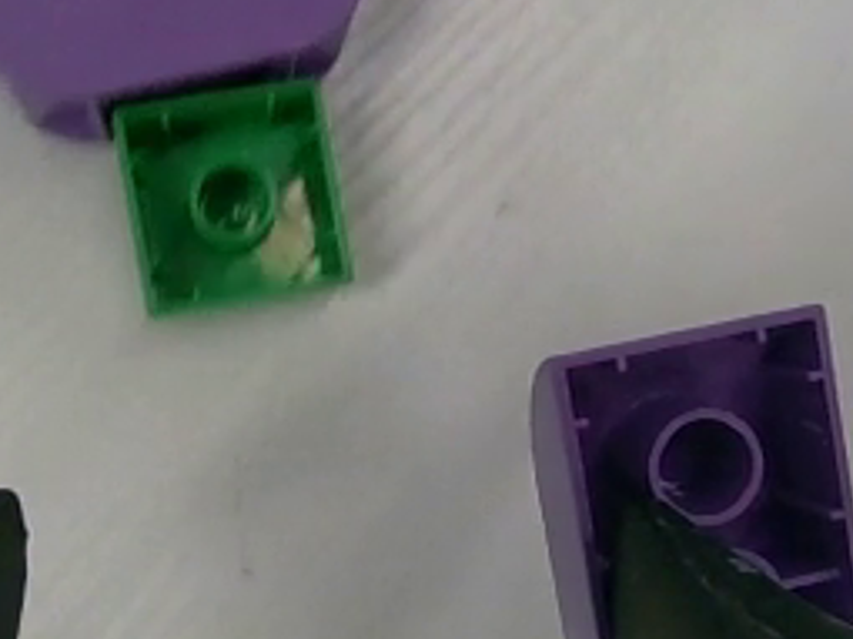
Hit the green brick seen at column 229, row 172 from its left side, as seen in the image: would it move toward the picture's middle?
Yes

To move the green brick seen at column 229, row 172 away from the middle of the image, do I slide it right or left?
Left

